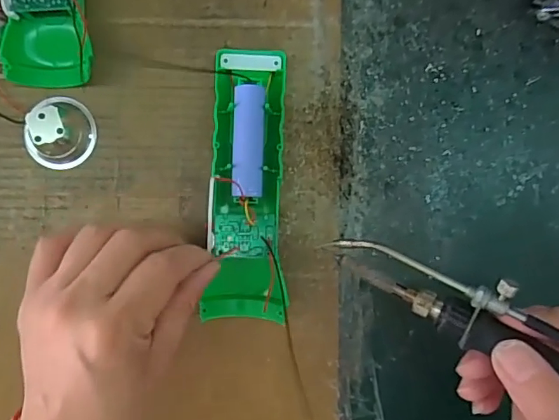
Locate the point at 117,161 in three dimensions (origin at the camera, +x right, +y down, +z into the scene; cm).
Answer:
(-10.1, -3.1, 30.4)

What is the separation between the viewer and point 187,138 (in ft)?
1.000

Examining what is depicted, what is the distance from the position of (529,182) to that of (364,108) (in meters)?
0.116

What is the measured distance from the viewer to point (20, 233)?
0.984 ft

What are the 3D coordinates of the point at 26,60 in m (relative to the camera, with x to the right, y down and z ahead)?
(-0.145, -0.086, 0.275)

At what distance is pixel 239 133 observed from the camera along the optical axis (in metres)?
0.283

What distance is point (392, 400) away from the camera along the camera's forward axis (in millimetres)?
337

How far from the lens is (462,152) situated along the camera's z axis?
1.065 ft

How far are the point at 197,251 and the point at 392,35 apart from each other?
182mm

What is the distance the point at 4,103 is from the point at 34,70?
0.110 ft

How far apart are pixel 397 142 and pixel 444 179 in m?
0.039

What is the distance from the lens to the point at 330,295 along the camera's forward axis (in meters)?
0.322

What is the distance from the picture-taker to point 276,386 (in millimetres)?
323

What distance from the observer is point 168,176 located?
0.306 m

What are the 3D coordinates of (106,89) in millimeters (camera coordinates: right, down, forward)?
(-107, -74, 300)

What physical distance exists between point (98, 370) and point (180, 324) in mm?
51

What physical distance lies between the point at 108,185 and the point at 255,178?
0.310 feet

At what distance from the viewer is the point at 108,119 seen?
0.987 feet
